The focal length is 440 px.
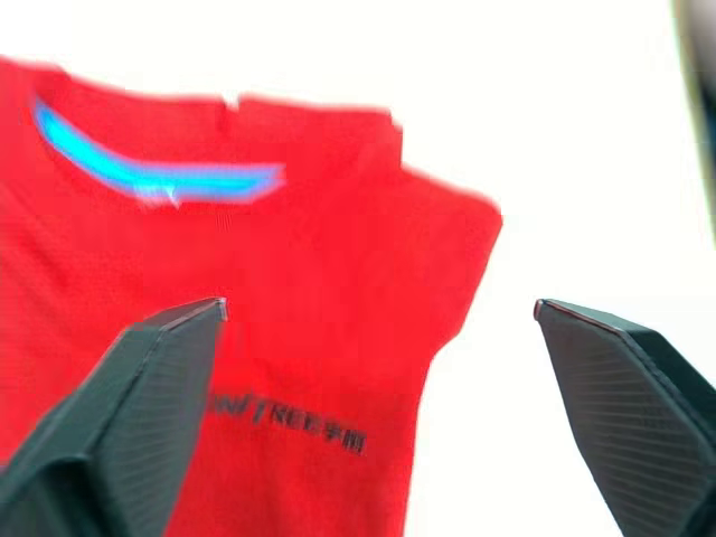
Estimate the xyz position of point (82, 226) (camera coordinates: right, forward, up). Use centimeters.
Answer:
(-10.9, 17.1, 1.5)

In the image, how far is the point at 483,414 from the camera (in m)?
0.15

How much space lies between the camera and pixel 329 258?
16.8 cm

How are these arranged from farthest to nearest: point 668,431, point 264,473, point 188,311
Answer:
point 264,473
point 188,311
point 668,431

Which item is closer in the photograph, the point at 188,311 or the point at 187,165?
the point at 188,311

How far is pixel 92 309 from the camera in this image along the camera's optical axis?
0.522ft

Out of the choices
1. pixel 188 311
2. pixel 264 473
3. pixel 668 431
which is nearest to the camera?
pixel 668 431

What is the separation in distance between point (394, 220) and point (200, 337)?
0.10m

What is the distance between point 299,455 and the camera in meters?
0.15

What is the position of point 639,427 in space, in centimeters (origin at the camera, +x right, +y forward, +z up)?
(4.4, 6.6, -2.5)

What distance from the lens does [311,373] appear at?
6.27 inches

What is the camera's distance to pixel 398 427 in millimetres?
150

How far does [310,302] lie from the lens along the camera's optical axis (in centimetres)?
16.3

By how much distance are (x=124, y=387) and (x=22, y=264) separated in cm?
14.0

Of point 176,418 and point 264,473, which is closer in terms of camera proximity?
point 176,418

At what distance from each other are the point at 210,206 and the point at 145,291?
0.04m

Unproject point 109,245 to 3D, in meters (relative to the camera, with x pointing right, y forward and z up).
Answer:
(-0.097, 0.169, 0.008)

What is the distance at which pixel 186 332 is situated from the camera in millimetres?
79

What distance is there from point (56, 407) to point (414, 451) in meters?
0.12

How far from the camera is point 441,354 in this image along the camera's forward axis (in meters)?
0.16

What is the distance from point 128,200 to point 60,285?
0.132ft

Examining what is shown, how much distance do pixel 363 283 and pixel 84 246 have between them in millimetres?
109
